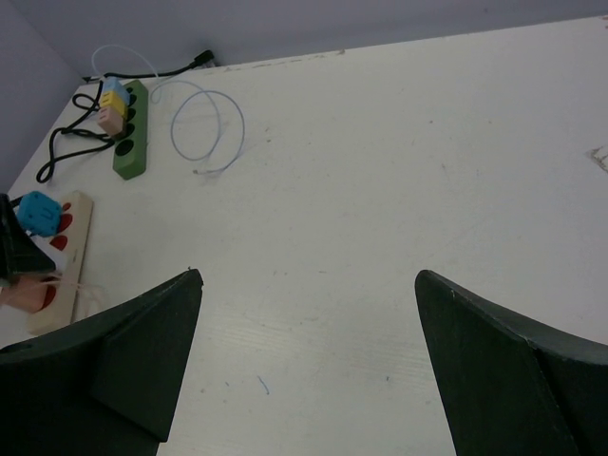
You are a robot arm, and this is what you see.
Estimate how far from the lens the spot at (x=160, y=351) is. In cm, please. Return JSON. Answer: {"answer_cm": 11.0}
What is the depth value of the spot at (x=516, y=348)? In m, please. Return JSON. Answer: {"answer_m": 0.078}
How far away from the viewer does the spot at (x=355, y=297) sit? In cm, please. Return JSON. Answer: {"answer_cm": 42.8}
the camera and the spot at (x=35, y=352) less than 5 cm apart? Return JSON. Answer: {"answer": false}
